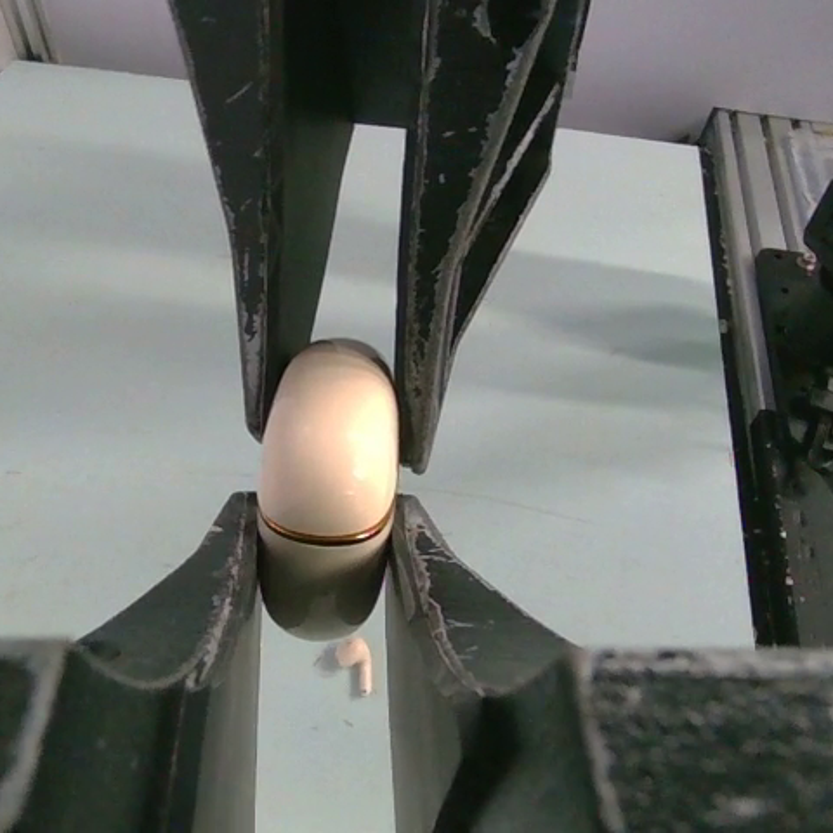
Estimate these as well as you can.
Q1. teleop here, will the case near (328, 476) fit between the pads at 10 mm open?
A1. no

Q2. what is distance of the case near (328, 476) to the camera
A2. Its depth is about 11.8 cm.

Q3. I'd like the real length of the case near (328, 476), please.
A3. 5.3 cm end to end.

